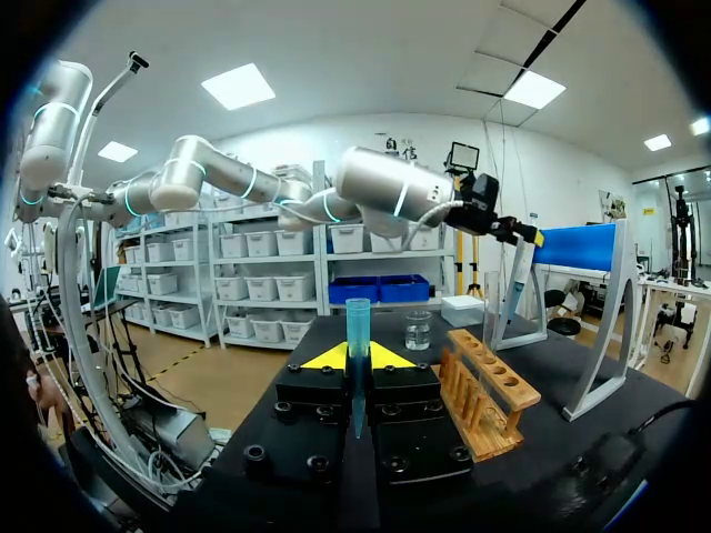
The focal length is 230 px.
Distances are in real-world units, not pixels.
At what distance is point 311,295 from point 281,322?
0.39 metres

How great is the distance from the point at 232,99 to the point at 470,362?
108.75 inches

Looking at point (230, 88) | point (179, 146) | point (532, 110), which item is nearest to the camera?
point (179, 146)

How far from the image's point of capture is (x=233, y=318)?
2107mm

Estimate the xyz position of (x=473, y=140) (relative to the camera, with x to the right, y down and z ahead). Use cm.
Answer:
(139.9, -146.2, 237.8)

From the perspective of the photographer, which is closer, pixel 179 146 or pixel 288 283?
pixel 179 146

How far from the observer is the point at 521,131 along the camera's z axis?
2.33 metres

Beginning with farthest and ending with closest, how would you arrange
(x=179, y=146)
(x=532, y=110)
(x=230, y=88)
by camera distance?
(x=532, y=110), (x=230, y=88), (x=179, y=146)

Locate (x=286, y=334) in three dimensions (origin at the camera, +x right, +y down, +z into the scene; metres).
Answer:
(-0.693, 0.707, 2.040)

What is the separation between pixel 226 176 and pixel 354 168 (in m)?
0.39

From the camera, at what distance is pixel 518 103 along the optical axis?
1812 mm

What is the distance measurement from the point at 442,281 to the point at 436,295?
43.8cm

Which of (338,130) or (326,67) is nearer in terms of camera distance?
(326,67)

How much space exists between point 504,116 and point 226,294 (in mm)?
3851

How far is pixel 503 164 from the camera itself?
2.37 m

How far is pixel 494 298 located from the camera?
0.25 meters

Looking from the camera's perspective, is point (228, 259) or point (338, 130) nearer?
point (228, 259)

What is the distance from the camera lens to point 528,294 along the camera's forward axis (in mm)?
2320

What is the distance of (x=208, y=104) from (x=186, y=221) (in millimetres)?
1346

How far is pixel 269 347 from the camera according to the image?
6.674ft

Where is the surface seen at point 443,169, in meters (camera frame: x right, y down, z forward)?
(0.951, -1.022, 2.415)

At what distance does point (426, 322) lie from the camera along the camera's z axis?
51.2cm

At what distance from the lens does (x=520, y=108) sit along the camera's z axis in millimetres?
1881
